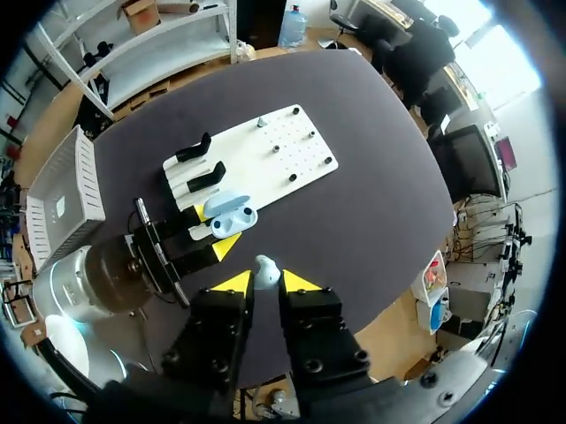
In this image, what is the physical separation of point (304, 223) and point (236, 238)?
0.16m

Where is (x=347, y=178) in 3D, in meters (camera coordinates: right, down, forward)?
(0.147, -0.054, 0.346)

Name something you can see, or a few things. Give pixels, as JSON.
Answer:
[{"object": "small white earbud", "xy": [266, 267]}]

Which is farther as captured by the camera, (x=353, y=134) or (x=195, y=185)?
(x=353, y=134)

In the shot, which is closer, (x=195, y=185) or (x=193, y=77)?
(x=195, y=185)

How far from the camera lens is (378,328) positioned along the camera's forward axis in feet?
3.19

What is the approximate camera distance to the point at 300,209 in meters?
0.32

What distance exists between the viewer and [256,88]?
1.159ft

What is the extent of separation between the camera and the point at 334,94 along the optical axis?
0.38 meters

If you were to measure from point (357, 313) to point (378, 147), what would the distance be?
371 millimetres

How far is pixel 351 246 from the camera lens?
32.8cm

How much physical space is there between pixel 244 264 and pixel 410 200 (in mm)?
404

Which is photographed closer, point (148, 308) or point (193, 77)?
point (148, 308)

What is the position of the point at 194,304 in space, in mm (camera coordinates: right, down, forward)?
(-35, 44, 70)

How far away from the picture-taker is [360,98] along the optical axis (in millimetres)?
389

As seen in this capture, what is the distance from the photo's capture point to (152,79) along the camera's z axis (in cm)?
95.7

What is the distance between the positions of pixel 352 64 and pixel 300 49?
1.40m

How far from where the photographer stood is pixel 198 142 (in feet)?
1.05
